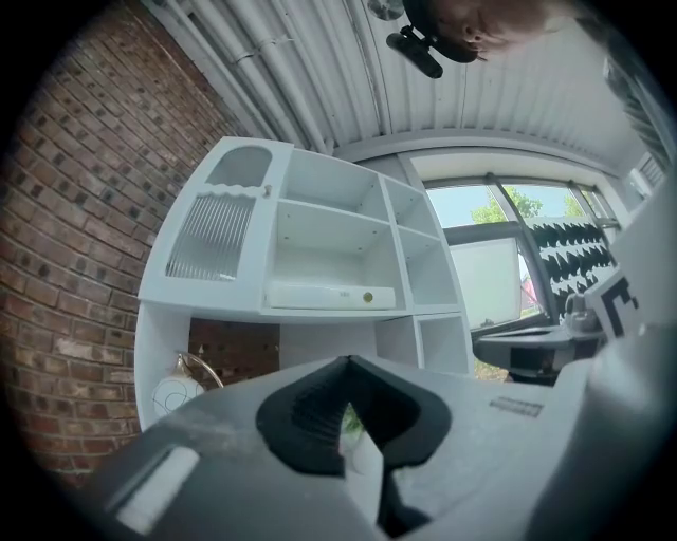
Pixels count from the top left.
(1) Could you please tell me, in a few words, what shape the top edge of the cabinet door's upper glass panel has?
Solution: A rounded arch
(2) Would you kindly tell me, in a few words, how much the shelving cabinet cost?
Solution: Can't tell from the photo
(3) Which of the point at (427, 367) and the flat white yellow-dotted box @ (330, 296) is the camera farther from?
Solution: The point at (427, 367)
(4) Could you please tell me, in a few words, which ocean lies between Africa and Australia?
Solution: The Indian Ocean
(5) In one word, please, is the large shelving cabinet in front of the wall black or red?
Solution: White
(6) Check if the point at (225, 252) is closer to camera than the point at (430, 145). Write 1 for yes and 0 for no.
Solution: 1
